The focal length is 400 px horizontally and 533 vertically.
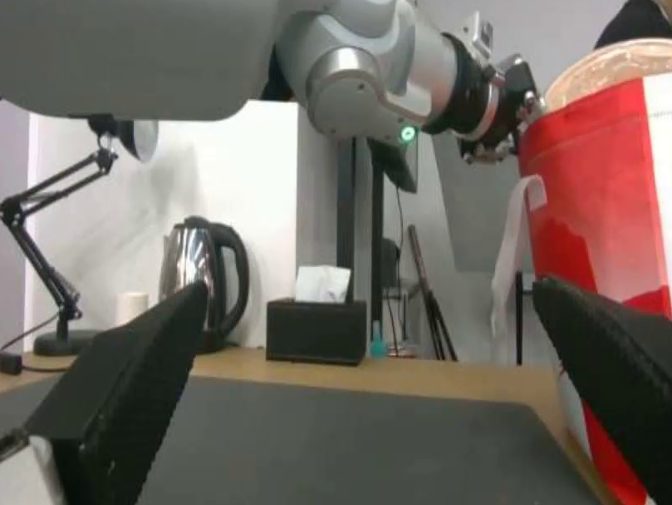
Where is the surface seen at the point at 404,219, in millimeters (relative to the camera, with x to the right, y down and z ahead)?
(530, -189, 3142)

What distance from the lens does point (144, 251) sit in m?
1.08

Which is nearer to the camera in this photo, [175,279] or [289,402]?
[289,402]

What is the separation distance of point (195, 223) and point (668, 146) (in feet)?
2.74

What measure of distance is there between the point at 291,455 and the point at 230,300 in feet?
1.94

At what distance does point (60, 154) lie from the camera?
1.14 meters

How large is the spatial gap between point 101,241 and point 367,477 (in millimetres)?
1010

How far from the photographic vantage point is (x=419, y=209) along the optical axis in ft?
10.20

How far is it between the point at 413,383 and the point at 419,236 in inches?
96.98

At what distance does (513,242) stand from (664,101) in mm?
136

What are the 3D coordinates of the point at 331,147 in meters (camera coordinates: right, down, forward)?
(-0.013, -0.223, 1.163)

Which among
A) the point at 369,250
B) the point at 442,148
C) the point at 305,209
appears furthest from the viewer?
the point at 442,148

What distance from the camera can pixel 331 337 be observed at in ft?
2.70

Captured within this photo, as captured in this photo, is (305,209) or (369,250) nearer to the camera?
(305,209)

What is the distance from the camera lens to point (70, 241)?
114.1 cm

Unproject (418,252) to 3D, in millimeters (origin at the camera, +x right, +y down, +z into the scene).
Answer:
(585, 3, 2879)

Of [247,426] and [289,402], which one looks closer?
[247,426]

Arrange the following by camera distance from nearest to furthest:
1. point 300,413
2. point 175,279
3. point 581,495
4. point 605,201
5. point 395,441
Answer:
point 605,201
point 581,495
point 395,441
point 300,413
point 175,279

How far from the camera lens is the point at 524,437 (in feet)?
1.58

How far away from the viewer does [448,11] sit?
3.11 metres

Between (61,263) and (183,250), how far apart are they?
1.700 feet

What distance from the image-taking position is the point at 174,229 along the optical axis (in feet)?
2.98

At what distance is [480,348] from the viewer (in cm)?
299.9
